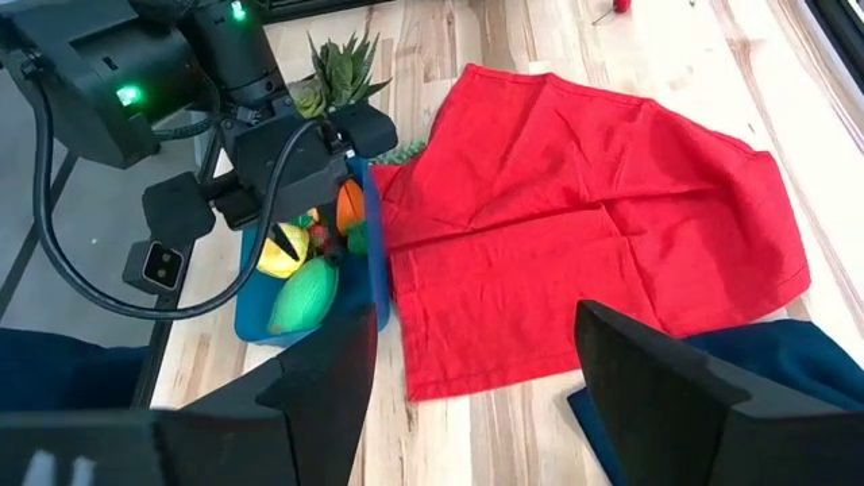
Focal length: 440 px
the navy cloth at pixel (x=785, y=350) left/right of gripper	right
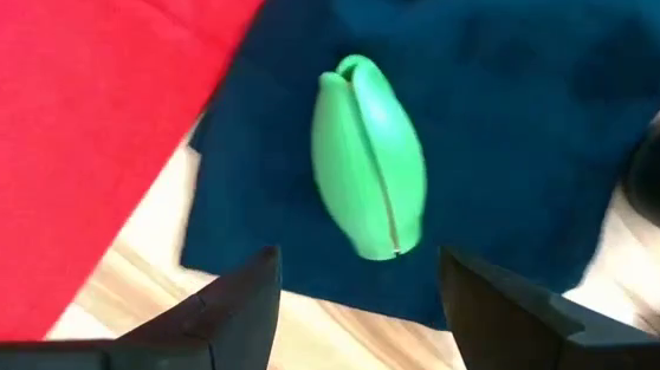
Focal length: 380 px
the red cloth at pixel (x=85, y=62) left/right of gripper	left
